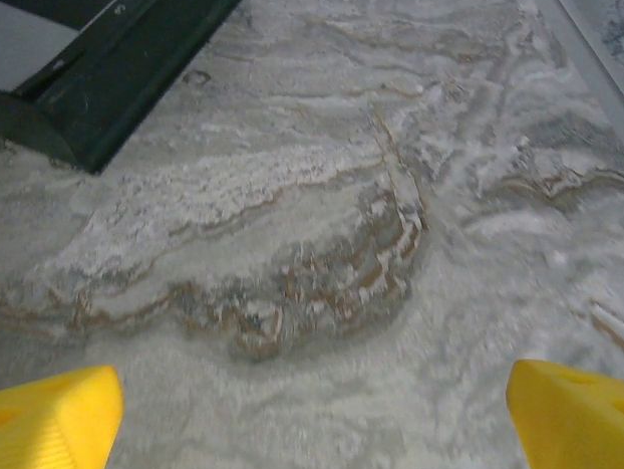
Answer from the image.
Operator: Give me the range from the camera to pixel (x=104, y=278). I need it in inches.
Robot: Roughly 6.2 in from the viewpoint.
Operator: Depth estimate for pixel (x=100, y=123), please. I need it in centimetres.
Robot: Somewhere near 17.1 cm.
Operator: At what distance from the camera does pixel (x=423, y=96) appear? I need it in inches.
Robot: It's roughly 8.7 in from the lens.
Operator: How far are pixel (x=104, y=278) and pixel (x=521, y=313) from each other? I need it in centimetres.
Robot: Roughly 17.4 cm in a straight line.
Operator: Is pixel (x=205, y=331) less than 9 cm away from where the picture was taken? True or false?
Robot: false
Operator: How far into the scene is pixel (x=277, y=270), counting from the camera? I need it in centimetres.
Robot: Somewhere near 16.5 cm.
